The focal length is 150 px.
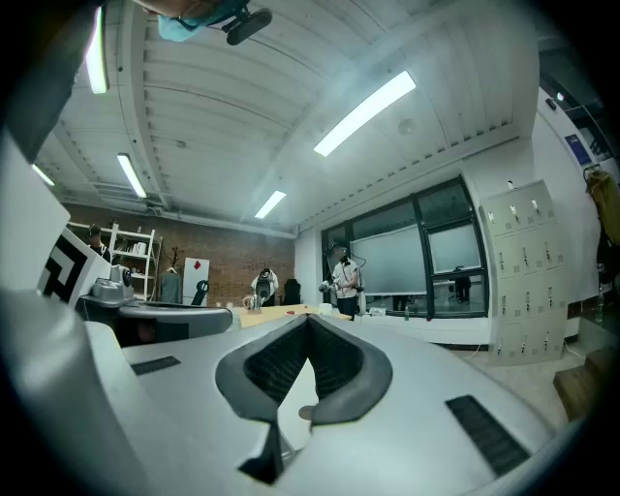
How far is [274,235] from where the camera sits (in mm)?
4484

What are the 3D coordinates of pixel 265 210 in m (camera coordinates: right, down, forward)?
(-0.904, -0.706, 2.868)

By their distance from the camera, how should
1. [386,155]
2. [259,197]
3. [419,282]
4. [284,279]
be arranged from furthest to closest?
[284,279] > [259,197] > [419,282] > [386,155]

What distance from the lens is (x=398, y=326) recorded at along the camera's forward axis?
198.5 cm

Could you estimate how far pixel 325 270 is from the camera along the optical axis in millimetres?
3998

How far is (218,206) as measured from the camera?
3184 mm

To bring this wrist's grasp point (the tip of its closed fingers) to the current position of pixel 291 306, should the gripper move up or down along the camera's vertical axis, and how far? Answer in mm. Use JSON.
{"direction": "down", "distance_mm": 815}

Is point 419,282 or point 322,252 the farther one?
point 322,252

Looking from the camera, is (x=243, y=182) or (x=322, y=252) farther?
(x=322, y=252)

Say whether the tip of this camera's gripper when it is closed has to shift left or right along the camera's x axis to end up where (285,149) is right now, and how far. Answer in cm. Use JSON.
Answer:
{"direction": "left", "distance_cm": 29.7}

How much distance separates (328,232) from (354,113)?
3.28 meters

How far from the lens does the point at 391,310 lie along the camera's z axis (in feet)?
8.04

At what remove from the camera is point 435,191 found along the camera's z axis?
2005mm

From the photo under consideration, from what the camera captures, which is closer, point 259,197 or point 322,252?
point 259,197

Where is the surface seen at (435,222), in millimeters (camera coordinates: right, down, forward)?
(2099, -387, 2005)

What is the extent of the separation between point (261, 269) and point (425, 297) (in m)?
3.95

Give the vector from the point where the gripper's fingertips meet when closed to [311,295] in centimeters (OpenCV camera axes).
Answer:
(3.7, 135.1, 382.1)

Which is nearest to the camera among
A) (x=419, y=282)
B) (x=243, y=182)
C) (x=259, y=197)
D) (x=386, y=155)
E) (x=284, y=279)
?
(x=386, y=155)

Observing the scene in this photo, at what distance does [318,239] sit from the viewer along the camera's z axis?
4.18m

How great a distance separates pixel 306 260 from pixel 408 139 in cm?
365.5

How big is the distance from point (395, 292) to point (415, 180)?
6.562 ft

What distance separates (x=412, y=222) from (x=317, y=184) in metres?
1.92

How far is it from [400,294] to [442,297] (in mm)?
731

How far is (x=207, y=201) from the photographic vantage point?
2909 millimetres

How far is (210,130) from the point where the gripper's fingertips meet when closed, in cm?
227.3

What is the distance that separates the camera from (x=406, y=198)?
2.45 metres

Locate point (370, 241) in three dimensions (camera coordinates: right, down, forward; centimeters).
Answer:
(130.3, -7.9, 303.5)
